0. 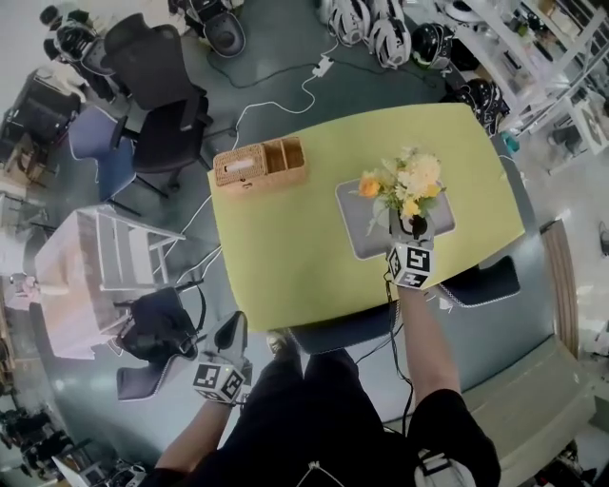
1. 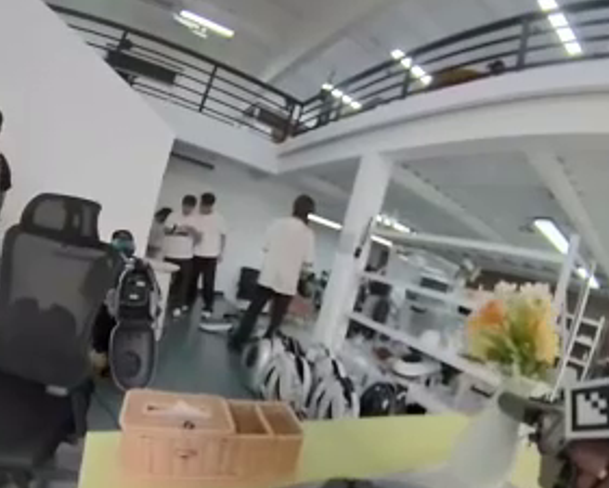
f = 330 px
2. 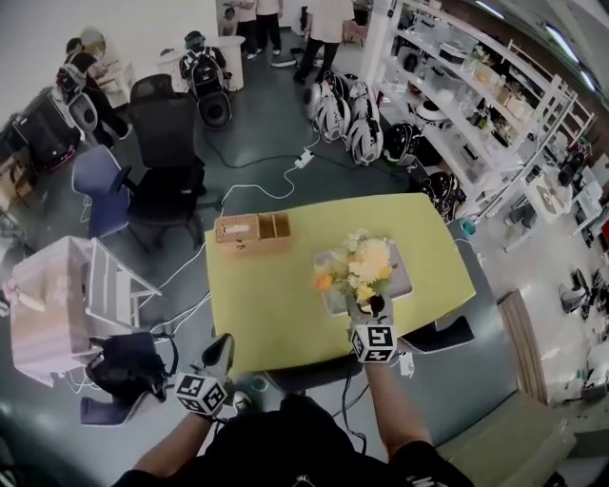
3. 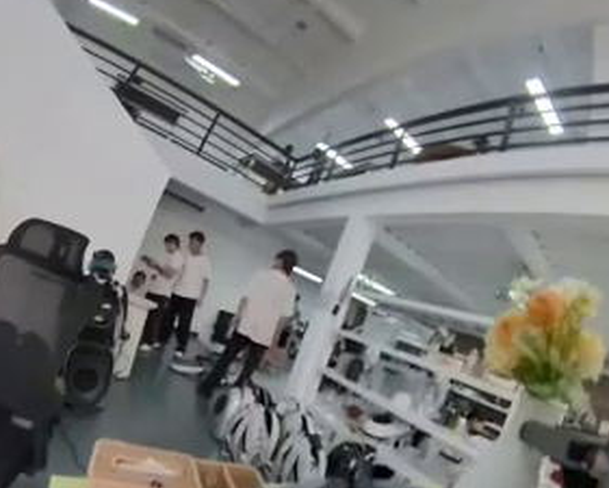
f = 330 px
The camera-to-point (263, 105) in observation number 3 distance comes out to 8.40 meters.
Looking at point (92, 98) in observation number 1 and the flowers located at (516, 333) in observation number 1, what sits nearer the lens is the flowers located at (516, 333) in observation number 1.
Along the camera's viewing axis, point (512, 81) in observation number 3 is 5.18 meters out.
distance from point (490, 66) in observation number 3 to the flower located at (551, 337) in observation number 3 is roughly 6.64 meters
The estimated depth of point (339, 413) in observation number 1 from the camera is 1.93 meters.
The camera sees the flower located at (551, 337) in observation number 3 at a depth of 0.26 meters.
